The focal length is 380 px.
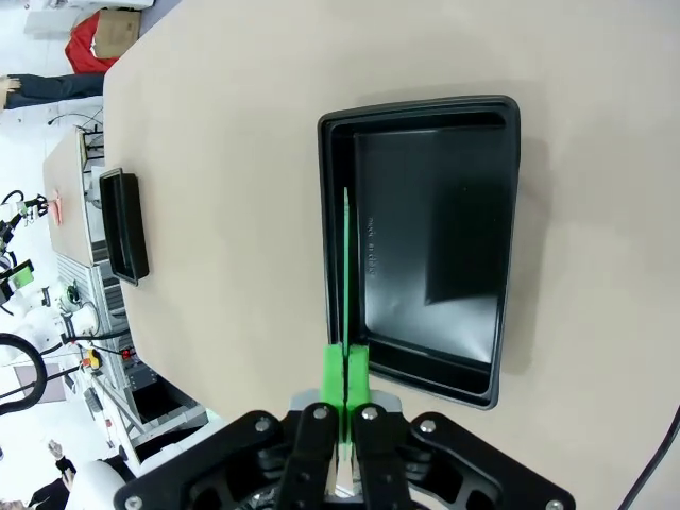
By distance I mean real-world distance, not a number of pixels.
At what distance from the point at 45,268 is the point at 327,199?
9.929 ft

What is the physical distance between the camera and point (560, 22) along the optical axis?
0.167 meters

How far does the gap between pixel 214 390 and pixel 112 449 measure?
217.3 centimetres

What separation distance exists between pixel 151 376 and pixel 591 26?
6.494 feet

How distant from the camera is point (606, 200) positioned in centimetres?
18.0

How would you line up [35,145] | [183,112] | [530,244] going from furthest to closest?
[35,145]
[183,112]
[530,244]

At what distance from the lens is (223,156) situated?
38.1cm

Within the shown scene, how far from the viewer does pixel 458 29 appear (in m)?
0.207

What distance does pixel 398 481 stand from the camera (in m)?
0.076

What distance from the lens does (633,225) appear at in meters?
0.172

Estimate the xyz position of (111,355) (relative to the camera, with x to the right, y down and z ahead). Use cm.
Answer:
(-105.3, 41.9, 149.2)

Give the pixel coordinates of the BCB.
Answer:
[347, 276]

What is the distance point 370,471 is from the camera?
80mm

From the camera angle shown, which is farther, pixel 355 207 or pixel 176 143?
pixel 176 143

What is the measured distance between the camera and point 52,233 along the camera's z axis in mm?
1890

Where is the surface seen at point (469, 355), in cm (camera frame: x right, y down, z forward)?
(9.2, 6.5, 25.6)

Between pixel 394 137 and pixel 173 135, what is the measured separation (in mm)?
322

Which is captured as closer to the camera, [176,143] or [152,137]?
[176,143]
